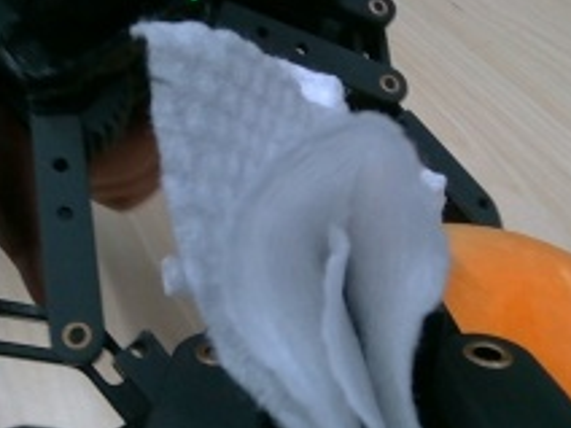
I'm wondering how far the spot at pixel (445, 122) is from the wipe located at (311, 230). 27.8 cm
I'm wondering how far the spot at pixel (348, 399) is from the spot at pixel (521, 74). 34.1 cm
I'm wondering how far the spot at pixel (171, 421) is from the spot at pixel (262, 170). 3.2 cm
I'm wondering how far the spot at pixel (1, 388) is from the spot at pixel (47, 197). 15.0 cm
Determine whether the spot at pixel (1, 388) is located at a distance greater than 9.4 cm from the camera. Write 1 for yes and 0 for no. 1
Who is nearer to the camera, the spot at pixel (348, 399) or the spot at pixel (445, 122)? the spot at pixel (348, 399)
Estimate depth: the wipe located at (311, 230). 7.2 cm
